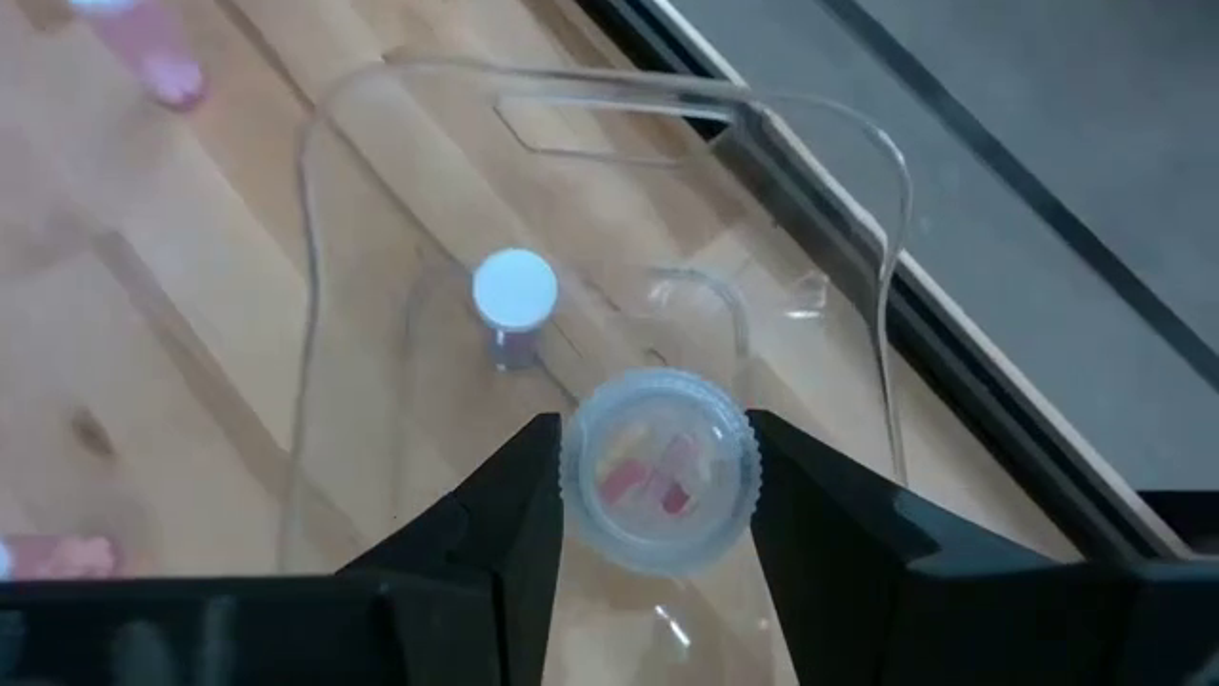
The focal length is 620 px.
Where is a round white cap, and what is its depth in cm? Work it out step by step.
Pixel: (515, 275)
Edge pixels: (473, 290), (557, 290)
Size in pixels = 557 - 473 = 84 px
Real size ≈ 2.6 cm
Distance = focal length × real size / size in pixels = 620 × 2.6 / 84 = 19.2 cm
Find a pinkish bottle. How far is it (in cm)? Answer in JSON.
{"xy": [149, 54], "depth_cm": 25.8}
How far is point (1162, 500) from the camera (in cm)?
26.3
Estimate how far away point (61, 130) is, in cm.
24.5
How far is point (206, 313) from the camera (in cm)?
23.5
